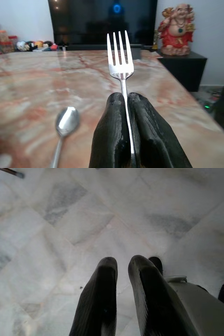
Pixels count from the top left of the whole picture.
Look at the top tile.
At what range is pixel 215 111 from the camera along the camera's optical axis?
3.000ft

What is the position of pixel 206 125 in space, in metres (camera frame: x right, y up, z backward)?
(0.158, -0.072, -0.237)

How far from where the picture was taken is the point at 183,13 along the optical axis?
112.2 centimetres

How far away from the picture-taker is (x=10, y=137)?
22.1 centimetres

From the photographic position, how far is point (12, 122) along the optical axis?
0.25 metres

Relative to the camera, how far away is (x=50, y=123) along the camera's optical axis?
0.25 meters

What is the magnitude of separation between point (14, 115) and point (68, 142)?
14.5 centimetres

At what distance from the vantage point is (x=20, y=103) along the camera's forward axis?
312 millimetres

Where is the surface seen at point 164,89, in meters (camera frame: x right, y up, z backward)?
(0.132, -0.016, -0.359)

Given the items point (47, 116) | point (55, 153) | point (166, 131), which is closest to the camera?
point (166, 131)

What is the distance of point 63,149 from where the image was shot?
19.7 centimetres

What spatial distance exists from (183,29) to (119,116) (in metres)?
1.32

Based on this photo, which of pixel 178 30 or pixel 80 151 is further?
pixel 178 30

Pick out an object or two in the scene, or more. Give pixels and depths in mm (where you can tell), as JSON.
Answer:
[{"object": "red figurine", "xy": [176, 29], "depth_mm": 1166}, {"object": "dark screen", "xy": [101, 21]}, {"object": "fork", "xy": [120, 67], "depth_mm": 132}]

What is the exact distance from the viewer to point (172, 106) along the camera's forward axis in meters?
0.29

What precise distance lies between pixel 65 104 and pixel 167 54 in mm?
1124

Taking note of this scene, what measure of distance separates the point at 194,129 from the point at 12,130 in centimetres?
30.1

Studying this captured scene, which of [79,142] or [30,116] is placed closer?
[79,142]
